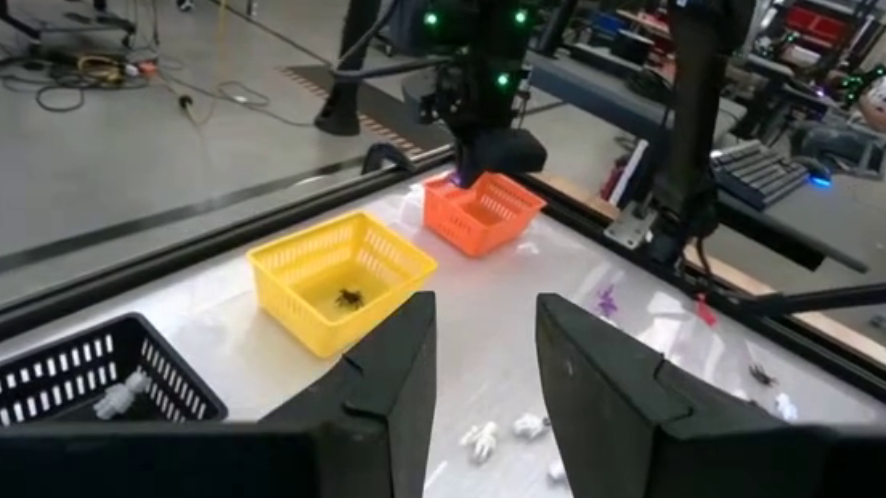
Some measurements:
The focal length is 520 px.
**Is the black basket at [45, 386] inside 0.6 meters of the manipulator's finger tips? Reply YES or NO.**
YES

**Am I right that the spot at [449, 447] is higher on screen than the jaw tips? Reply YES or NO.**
NO

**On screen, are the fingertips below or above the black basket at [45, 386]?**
above

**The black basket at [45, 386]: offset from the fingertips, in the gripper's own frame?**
left 0.264 meters / down 0.153 meters / forward 0.177 meters

